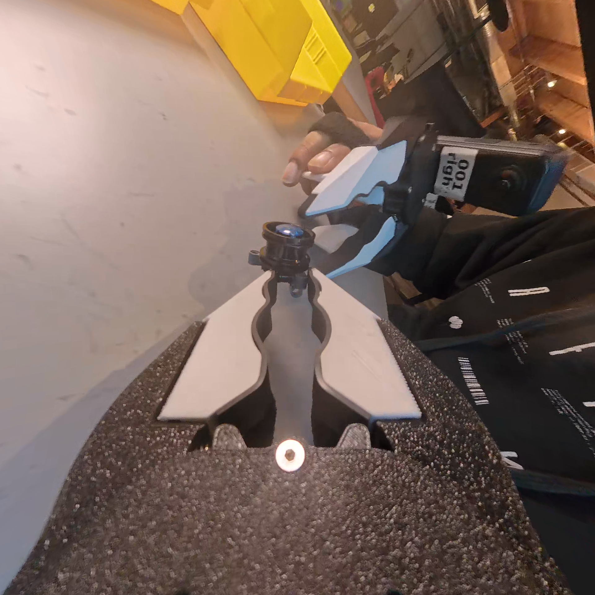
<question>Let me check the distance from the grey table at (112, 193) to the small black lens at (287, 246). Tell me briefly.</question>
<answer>Roughly 4.2 in.</answer>
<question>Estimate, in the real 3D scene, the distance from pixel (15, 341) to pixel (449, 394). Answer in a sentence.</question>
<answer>It comes to 5.9 in.</answer>
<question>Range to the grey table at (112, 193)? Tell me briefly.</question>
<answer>Close to 5.6 in.</answer>
